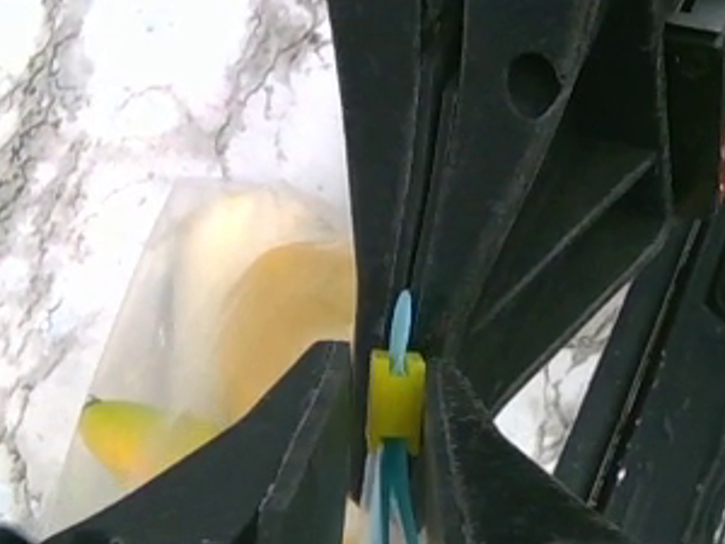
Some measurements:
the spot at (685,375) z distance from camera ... 0.45 m
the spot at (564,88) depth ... 0.13 m
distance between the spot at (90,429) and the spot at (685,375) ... 0.29 m
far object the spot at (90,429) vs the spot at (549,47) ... The spot at (90,429)
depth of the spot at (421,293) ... 0.15 m
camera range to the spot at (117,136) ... 0.39 m
